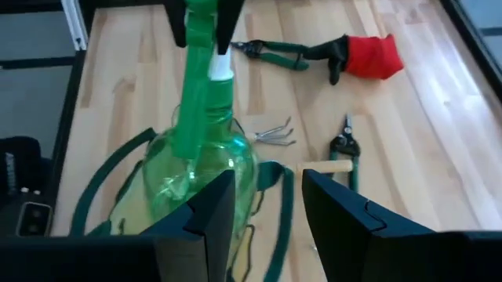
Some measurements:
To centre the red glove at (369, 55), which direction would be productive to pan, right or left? right
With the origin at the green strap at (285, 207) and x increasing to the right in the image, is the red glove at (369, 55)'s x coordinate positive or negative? positive
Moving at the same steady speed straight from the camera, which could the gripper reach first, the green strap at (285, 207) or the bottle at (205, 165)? the bottle
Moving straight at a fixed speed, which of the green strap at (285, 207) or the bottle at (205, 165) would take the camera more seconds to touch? the green strap
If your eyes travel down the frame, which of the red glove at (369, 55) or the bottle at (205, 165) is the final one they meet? the bottle
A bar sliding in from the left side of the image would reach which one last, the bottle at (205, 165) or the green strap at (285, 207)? the green strap
